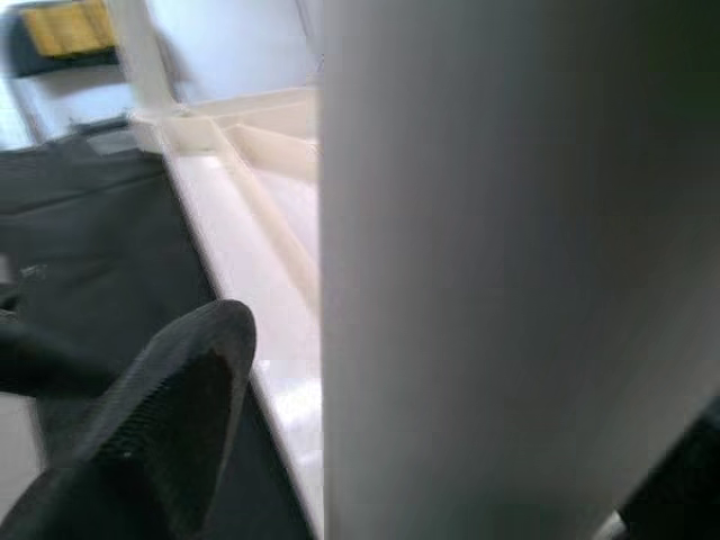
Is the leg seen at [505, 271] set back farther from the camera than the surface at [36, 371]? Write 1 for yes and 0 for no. 0
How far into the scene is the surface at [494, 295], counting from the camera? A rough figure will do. 4 centimetres.
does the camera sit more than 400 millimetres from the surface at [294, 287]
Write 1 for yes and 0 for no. 0
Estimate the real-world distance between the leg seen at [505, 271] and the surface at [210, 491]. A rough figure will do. 5 centimetres.
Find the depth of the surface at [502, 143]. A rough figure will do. 4 centimetres.
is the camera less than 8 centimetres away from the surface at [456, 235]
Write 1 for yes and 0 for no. 1
